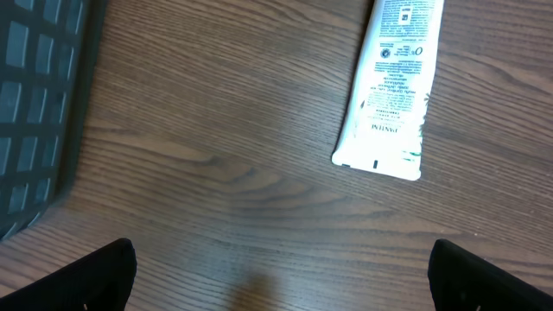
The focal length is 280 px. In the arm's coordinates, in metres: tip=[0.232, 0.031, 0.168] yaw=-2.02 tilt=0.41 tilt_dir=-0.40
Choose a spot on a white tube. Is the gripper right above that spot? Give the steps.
White tube: at (378, 148)
Spot straight below the gripper: (280, 182)
Offset right in the picture ~ 0.084 m
Offset up in the picture ~ 0.035 m
Picture right, in the arm's axes = (cos(yaw), sin(yaw)) = (cos(-2.02), sin(-2.02)) = (-0.434, -0.901)
Picture up, in the arm's axes = (-sin(yaw), cos(yaw)) = (0.901, -0.434)
Move = offset right * picture right + offset up * picture up = 0.084 * (-0.434, -0.901) + 0.035 * (0.901, -0.434) = (-0.005, -0.091) m
New position = tip + move = (0.232, 0.031) + (-0.005, -0.091) = (0.227, -0.060) m
Distance to move = sqrt((-0.005)**2 + (-0.091)**2) = 0.091 m
Lined up (within 0.02 m)? 0.091 >= 0.02, so no
